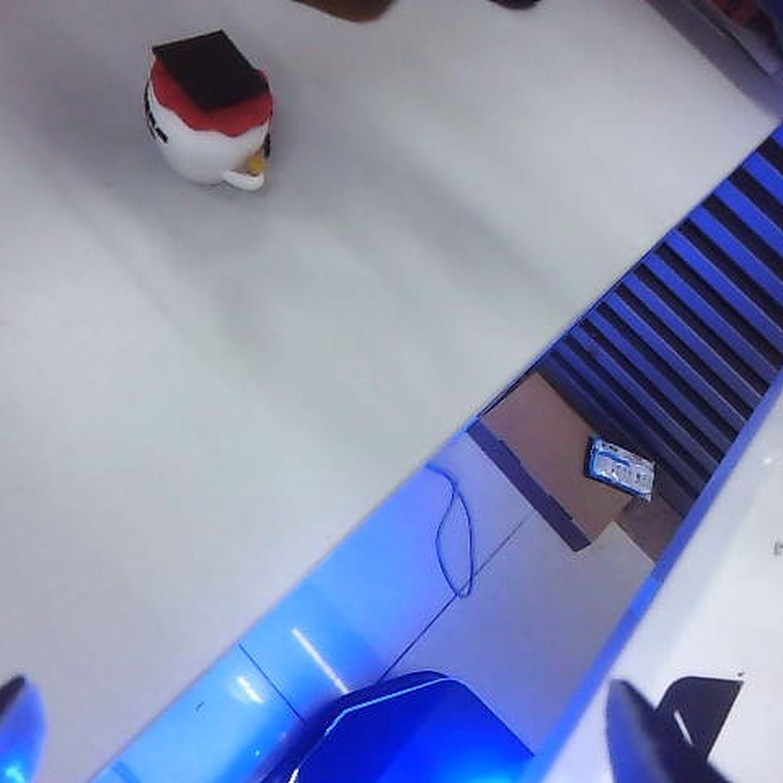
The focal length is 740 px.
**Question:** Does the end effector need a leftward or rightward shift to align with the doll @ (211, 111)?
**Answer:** left

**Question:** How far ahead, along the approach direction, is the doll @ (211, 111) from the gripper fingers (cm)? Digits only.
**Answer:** 25.9

